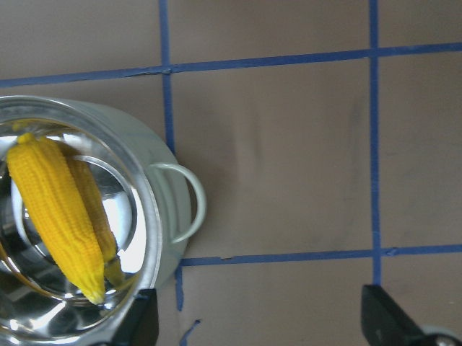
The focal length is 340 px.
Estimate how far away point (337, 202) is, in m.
0.400
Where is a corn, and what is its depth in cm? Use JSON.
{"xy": [39, 169], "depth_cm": 32.0}
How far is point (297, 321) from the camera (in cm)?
41.8
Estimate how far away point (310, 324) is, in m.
0.417
